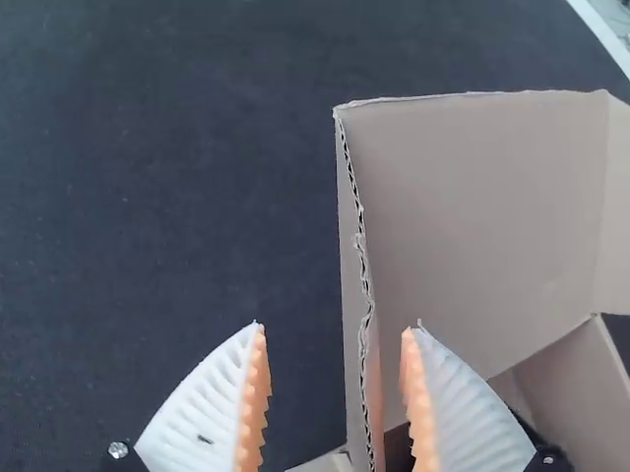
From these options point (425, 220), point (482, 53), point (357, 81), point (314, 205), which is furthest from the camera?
point (482, 53)

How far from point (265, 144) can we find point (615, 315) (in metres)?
0.255

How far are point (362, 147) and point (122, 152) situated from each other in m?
0.230

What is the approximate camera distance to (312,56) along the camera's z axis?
432mm

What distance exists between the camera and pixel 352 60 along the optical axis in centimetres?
44.5

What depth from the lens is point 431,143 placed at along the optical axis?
165mm

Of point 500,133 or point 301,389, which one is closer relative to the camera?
point 500,133

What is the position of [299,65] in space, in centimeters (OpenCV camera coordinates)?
(-3.3, -14.7, 42.1)

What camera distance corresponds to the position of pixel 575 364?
285mm

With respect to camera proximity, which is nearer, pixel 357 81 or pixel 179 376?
pixel 179 376

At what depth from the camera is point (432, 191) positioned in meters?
0.168

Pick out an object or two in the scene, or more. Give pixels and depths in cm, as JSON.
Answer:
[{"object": "lid", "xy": [472, 226], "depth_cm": 20.6}]

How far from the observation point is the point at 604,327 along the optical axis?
263mm

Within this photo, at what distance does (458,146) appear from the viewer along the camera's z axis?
0.573 feet

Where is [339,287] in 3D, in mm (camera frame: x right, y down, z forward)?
(0, 26, 335)

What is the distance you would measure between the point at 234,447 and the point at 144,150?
0.290 m

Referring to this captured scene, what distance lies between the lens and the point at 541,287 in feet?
0.798

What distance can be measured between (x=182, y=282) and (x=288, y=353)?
7.3cm
